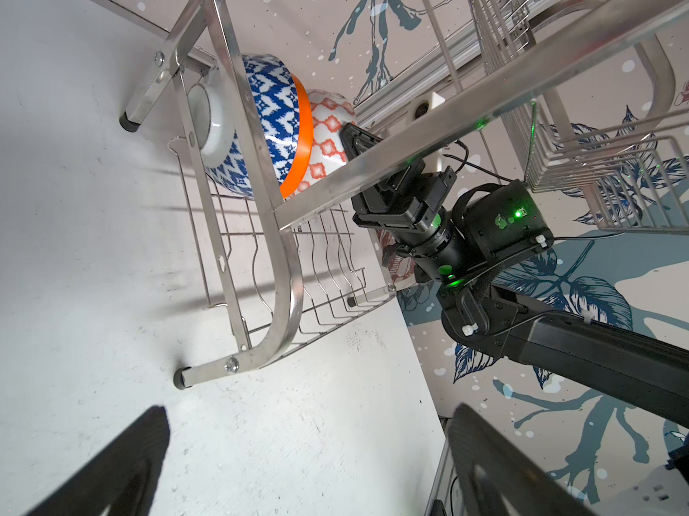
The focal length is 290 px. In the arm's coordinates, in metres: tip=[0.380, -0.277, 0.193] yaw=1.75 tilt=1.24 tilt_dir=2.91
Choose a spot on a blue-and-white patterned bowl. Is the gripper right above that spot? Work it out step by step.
Blue-and-white patterned bowl: pixel (270, 78)
Going straight down, the gripper lands at: (98, 441)
Offset right in the picture ~ -0.011 m (as if seen from straight overhead; perspective puts the point's pixel right of the landing spot)
Offset up in the picture ~ 0.209 m
Picture right, in the arm's axes = (cos(yaw), sin(yaw)) = (cos(1.75), sin(1.75)) = (-0.178, 0.984)
Picture up, in the arm's axes = (-sin(yaw), cos(yaw)) = (-0.984, -0.178)
Move = offset right * picture right + offset up * picture up = -0.011 * (-0.178, 0.984) + 0.209 * (-0.984, -0.178) = (-0.204, -0.048) m
New position = tip + move = (0.380, -0.277) + (-0.204, -0.048) = (0.176, -0.325) m
Distance to move = sqrt((-0.204)**2 + (-0.048)**2) = 0.210 m
Lined up (within 0.02 m)? 0.210 >= 0.02, so no
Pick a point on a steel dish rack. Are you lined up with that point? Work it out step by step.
Steel dish rack: pixel (313, 262)
Going straight down, the gripper lands at: (98, 441)
Offset right in the picture ~ 0.216 m
Offset up in the picture ~ 0.224 m
Picture right, in the arm's axes = (cos(yaw), sin(yaw)) = (cos(1.75), sin(1.75)) = (-0.178, 0.984)
Picture up, in the arm's axes = (-sin(yaw), cos(yaw)) = (-0.984, -0.178)
Move = offset right * picture right + offset up * picture up = 0.216 * (-0.178, 0.984) + 0.224 * (-0.984, -0.178) = (-0.259, 0.173) m
New position = tip + move = (0.380, -0.277) + (-0.259, 0.173) = (0.121, -0.104) m
Distance to move = sqrt((-0.259)**2 + 0.173**2) = 0.311 m
Lined up (within 0.02 m)? 0.311 >= 0.02, so no
